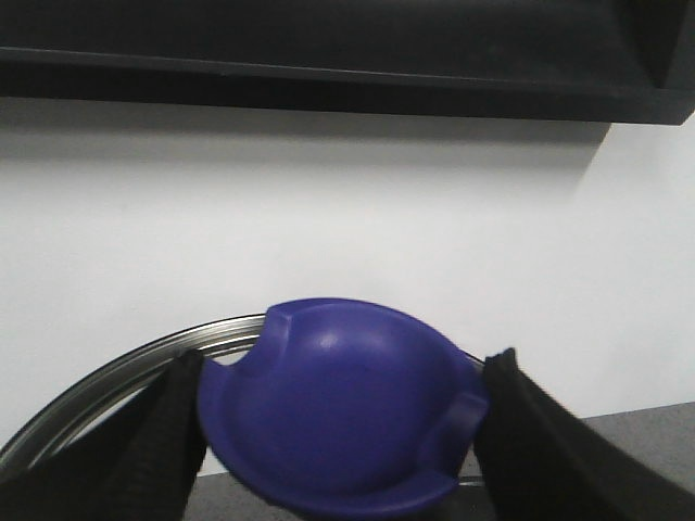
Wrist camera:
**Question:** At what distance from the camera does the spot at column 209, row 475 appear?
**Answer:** about 430 mm

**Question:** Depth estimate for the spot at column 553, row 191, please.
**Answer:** about 439 mm

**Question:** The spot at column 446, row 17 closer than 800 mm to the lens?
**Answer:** yes

